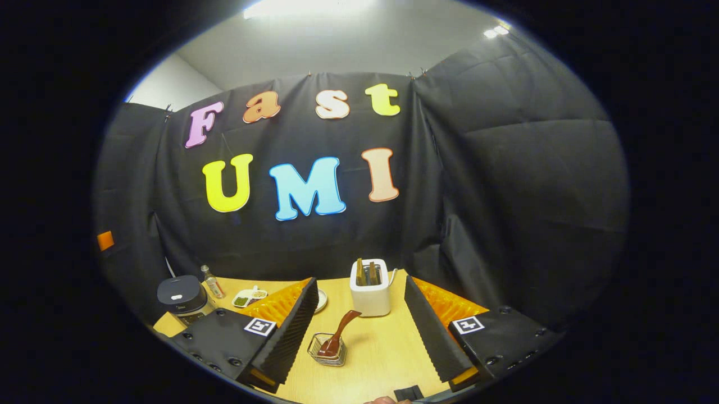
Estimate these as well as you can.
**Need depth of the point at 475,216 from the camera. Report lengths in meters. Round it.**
0.75 meters

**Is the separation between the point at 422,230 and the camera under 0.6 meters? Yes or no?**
no

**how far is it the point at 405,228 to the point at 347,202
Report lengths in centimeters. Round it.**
37 centimeters

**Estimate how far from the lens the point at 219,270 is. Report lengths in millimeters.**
776 millimeters

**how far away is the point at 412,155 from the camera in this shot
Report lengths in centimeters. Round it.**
97 centimeters

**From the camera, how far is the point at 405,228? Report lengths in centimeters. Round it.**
100 centimeters

